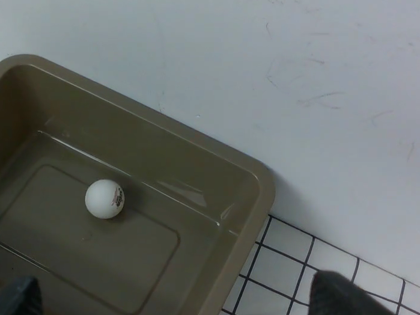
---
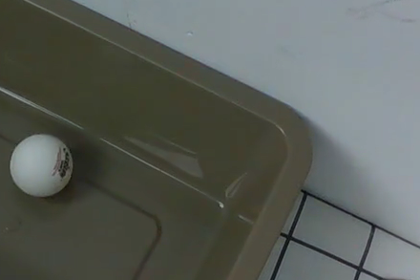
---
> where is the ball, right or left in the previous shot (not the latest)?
left
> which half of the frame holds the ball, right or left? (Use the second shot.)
left
